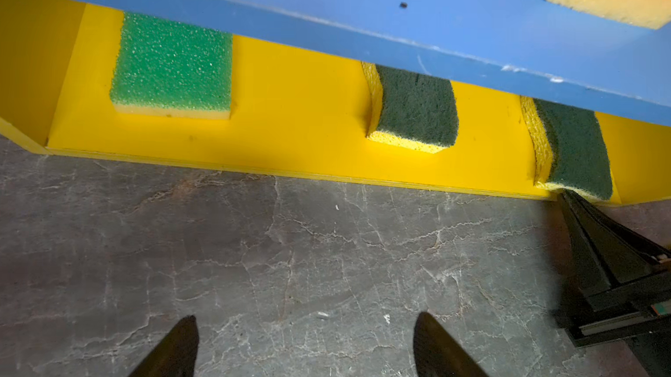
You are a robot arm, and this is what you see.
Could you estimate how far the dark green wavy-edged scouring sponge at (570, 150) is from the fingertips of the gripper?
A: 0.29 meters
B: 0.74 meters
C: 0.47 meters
A
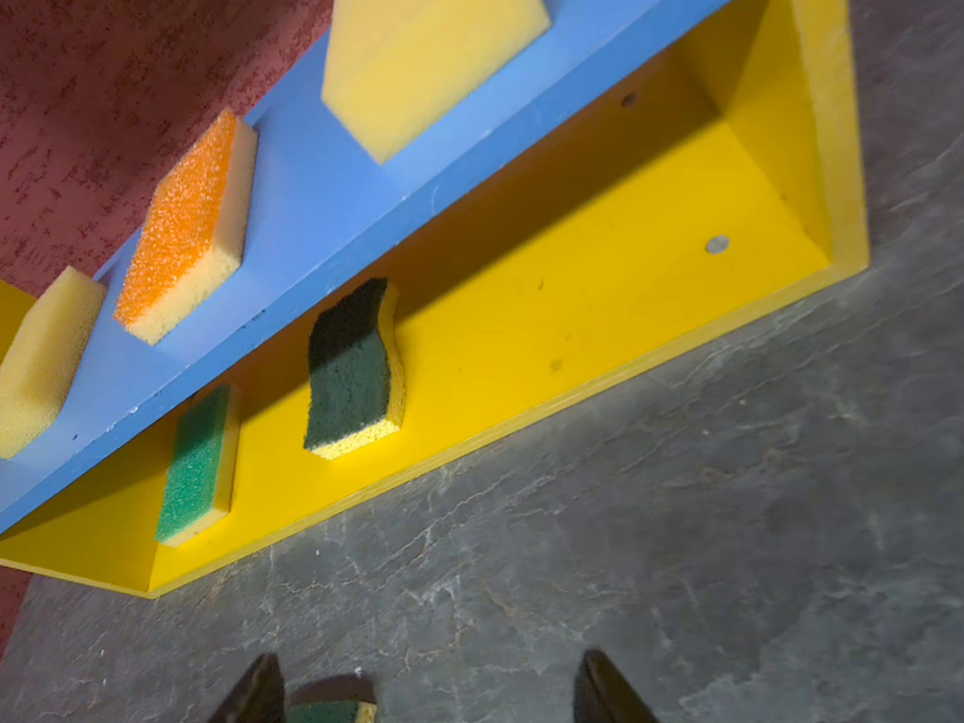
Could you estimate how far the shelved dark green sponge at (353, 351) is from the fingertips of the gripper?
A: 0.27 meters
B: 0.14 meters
A
